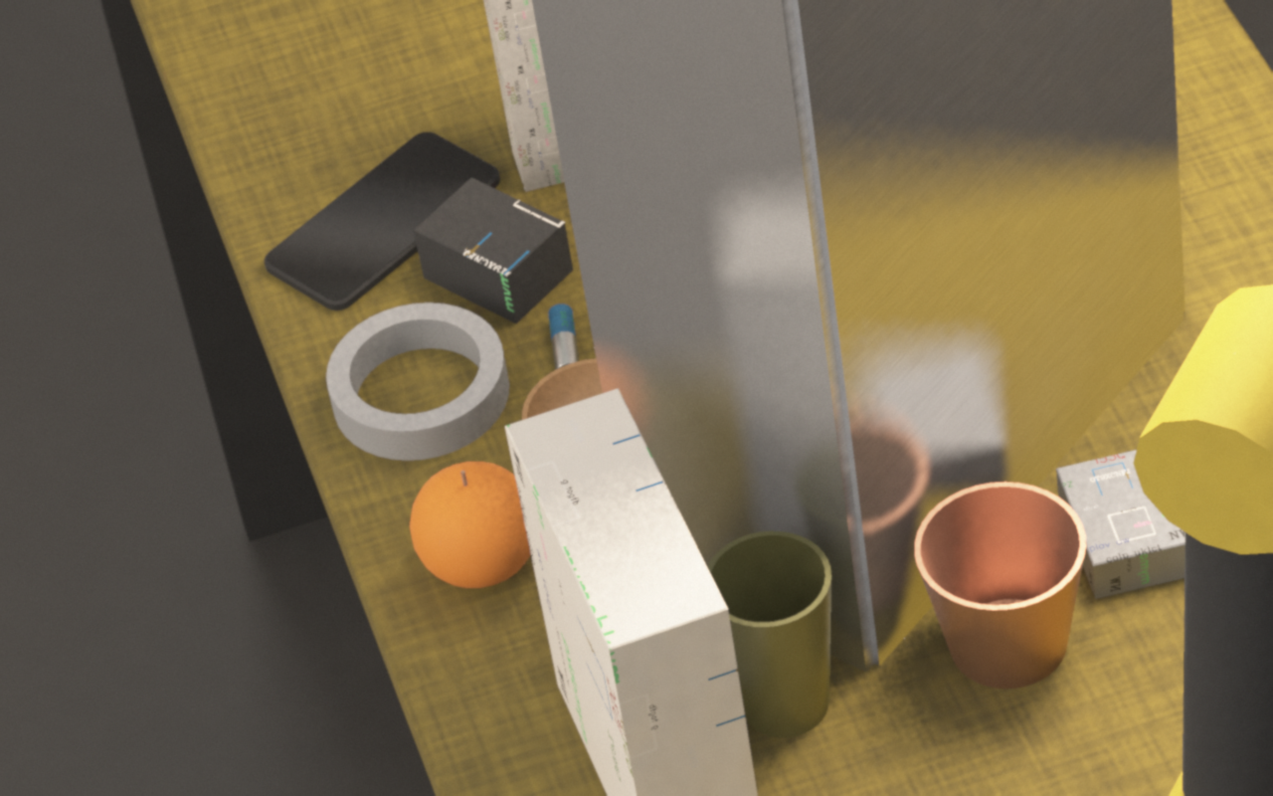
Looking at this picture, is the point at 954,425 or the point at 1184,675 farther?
the point at 954,425

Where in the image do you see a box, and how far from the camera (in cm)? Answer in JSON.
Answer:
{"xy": [493, 250], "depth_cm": 253.1}

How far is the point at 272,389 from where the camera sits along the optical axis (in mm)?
3307

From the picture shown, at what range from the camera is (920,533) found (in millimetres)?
2286

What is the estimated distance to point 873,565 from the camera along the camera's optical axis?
2279mm

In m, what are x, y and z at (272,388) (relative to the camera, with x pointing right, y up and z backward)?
(-0.276, 0.007, -3.307)

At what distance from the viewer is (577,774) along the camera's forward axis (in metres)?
2.30

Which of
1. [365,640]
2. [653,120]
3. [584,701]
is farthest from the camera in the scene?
[365,640]

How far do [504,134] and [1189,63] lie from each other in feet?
1.37

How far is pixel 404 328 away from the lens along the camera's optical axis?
2.53 m

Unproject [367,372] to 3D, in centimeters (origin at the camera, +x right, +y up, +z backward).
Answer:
(-15.6, 1.5, -252.9)

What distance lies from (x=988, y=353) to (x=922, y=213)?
0.14 metres

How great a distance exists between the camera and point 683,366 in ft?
7.37

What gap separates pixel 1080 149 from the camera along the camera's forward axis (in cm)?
229.1

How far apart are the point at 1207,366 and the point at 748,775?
0.49m

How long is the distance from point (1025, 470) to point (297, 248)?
48.5cm

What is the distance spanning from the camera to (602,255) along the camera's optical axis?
87.61 inches

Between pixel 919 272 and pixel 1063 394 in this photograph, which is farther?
pixel 1063 394
